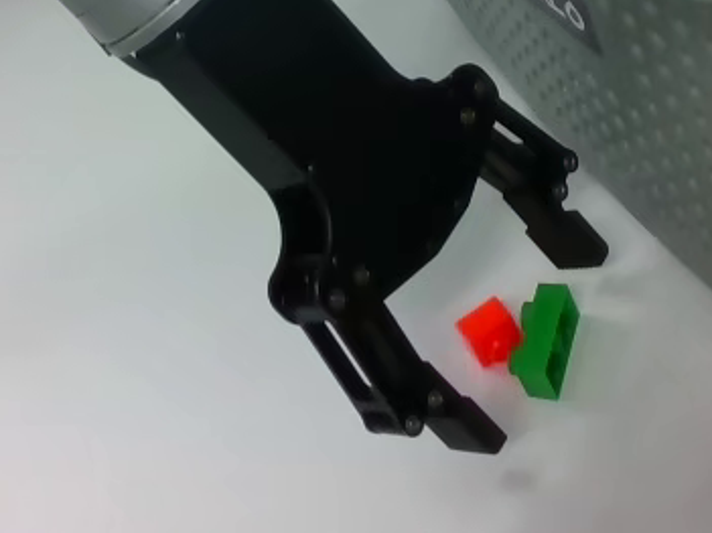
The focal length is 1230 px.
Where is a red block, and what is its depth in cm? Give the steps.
Pixel: (485, 333)
Edges: (474, 310), (508, 355)
Apparent size = √((508 - 474)² + (355 - 310)²) = 56 px
Real size ≈ 1.6 cm
Depth = focal length · real size / apparent size = 1230 · 1.6 / 56 = 35.1 cm
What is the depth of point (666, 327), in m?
0.36
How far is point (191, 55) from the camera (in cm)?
26.2
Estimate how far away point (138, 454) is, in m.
0.41
